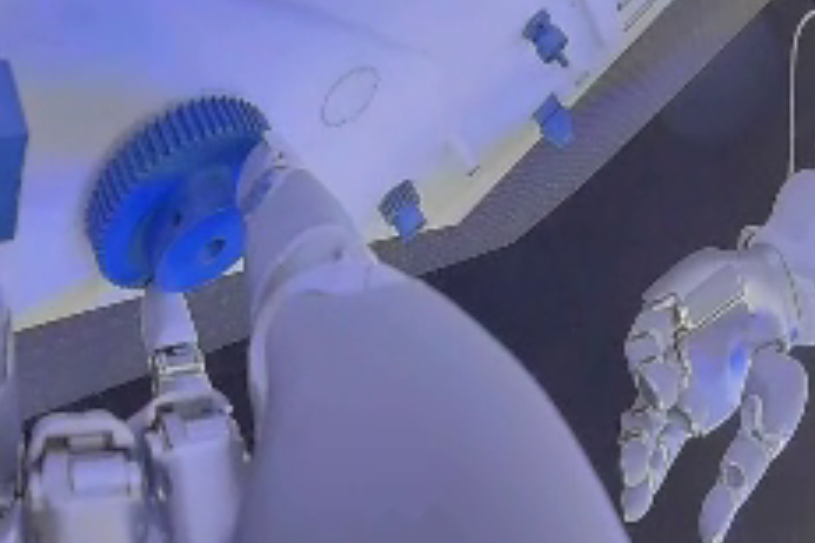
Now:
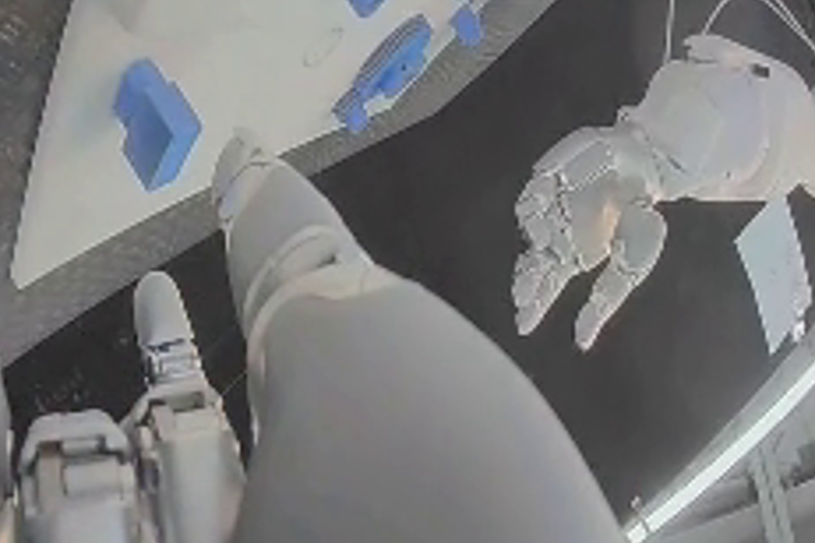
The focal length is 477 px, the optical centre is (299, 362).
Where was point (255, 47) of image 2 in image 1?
[235, 58]
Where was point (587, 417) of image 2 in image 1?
out of view
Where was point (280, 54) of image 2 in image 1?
[284, 85]
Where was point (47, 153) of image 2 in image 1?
out of view
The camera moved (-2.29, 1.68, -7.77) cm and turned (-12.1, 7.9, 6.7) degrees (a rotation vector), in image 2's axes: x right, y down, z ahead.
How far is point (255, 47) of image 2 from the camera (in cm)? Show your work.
Same point in image 1: (235, 58)
Lens distortion: too large to triangulate
Depth ≈ 17.4 cm
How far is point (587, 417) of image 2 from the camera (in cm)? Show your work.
Same point in image 1: out of view, so can't triangulate
Depth ≈ 110.4 cm
